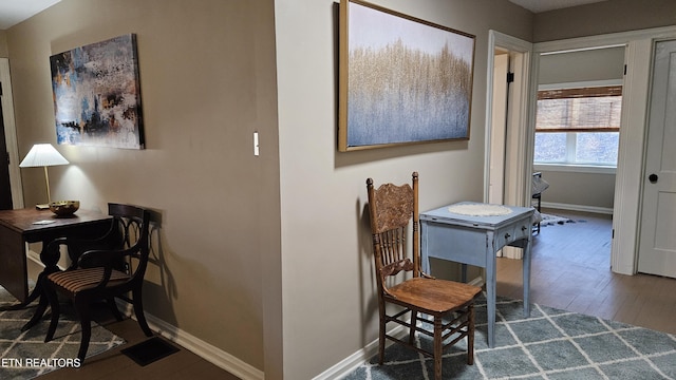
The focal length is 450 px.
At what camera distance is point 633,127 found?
3.79 m

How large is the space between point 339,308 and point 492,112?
248cm

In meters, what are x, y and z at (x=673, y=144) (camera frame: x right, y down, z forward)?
(2.72, -0.37, 3.69)

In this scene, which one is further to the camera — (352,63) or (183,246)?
(183,246)

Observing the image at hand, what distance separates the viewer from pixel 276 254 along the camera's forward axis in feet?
6.59

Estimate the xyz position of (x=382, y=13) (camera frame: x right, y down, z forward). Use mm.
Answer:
(232, -913, 2344)

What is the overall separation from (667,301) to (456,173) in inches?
72.3

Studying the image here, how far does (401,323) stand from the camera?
2412 mm

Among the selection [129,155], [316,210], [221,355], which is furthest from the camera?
[129,155]

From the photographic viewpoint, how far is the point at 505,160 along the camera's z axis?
4.23 meters

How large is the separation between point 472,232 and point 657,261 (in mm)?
2339

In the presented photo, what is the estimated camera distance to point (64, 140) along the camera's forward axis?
3.66 meters

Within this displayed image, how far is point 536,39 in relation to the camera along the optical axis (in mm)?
4137

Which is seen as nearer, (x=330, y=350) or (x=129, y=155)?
(x=330, y=350)

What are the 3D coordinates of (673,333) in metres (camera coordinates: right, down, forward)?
(2.10, 0.90, 2.84)

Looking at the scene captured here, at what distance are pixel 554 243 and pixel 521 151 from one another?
1.47m

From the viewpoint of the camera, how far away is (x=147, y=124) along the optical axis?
2805mm

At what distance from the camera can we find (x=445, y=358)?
254 centimetres

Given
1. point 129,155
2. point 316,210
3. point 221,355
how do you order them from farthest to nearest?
point 129,155, point 221,355, point 316,210

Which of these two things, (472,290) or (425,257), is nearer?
(472,290)

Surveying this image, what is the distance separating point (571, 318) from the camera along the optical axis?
3059 millimetres

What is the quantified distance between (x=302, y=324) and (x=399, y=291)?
569 mm

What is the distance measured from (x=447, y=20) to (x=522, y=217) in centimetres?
135
